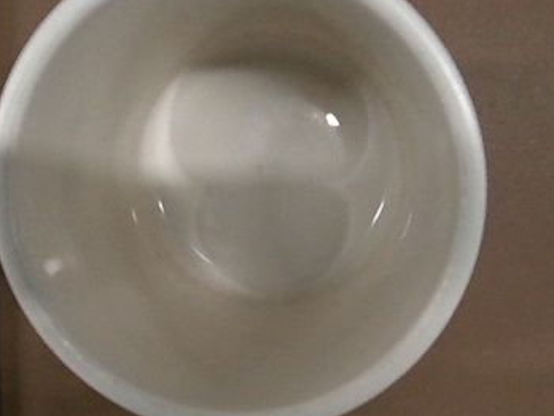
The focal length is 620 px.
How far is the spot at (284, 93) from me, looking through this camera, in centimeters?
19.5 centimeters.

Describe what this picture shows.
The picture looks straight down into a pale, shiny, round container resting on a brown surface, with bright reflections and a shadow inside it.

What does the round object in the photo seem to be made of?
It seems to be made of a smooth, glossy material, such as glazed ceramic.

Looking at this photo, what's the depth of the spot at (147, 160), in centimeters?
18.6 centimeters.

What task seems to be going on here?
The camera seems to be positioned directly over an open container, perhaps to inspect it or get ready to grasp it, though no action is clearly visible.

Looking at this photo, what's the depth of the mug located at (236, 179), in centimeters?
19.8 centimeters.

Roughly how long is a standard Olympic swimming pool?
A standard Olympic swimming pool is 50 metres long.

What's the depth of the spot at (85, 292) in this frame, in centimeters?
14.1 centimeters.

